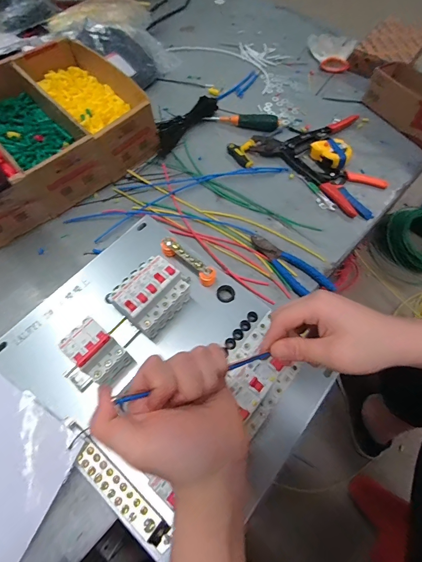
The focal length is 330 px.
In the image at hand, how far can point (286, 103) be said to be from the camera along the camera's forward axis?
799 mm

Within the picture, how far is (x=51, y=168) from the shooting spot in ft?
1.77

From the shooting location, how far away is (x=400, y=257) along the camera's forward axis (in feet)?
3.51

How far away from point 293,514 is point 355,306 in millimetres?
701

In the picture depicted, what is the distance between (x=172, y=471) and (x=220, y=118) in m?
0.71

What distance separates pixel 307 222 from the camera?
615 millimetres

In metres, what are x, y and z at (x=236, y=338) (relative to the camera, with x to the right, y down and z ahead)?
(0.039, 0.085, 0.501)

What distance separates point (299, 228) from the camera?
60.6cm

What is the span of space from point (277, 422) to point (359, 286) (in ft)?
2.19

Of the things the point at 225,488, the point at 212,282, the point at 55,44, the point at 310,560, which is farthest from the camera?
the point at 310,560

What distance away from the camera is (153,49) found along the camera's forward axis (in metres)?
0.84

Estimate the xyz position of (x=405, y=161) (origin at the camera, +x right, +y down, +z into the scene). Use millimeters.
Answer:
(434, -268, 710)

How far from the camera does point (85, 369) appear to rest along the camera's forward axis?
0.42 metres

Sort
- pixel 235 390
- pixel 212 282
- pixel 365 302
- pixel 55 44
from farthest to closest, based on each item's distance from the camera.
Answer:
1. pixel 365 302
2. pixel 55 44
3. pixel 212 282
4. pixel 235 390

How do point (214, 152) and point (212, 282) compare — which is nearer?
point (212, 282)

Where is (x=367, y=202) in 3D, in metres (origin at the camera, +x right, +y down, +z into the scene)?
(0.307, -0.156, 0.634)

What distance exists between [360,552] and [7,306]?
871 mm

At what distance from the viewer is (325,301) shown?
0.32 meters

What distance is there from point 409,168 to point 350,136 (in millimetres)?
148

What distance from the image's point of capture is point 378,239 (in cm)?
110.4

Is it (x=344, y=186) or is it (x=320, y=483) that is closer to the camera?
(x=344, y=186)

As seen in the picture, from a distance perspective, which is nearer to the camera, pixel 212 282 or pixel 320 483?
pixel 212 282

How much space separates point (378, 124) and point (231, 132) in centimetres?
36.4
